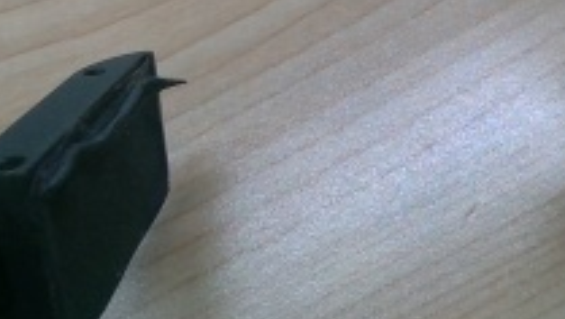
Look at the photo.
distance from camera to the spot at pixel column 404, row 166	11.0 centimeters
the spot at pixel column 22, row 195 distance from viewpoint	6.7 centimeters
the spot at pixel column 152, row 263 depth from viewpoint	10.8 centimeters
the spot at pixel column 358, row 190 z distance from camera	10.9 centimeters
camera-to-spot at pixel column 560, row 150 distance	10.8 centimeters
